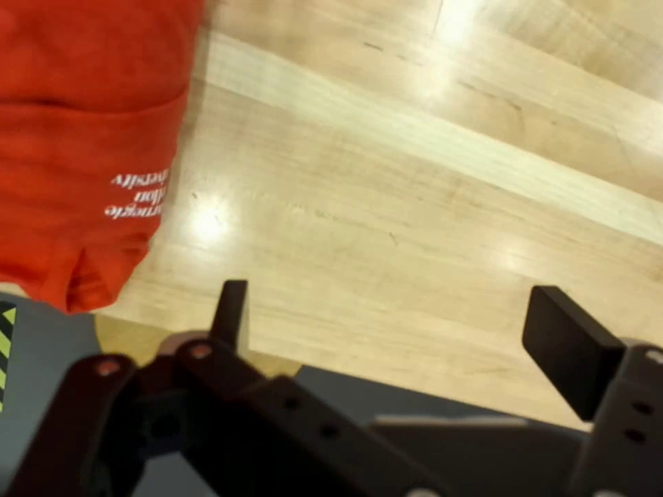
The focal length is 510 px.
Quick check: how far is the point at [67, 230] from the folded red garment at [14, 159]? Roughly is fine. Around 5 cm.
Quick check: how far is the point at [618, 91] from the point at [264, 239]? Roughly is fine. Around 23 cm.
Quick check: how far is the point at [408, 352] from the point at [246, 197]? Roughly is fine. Around 18 cm.
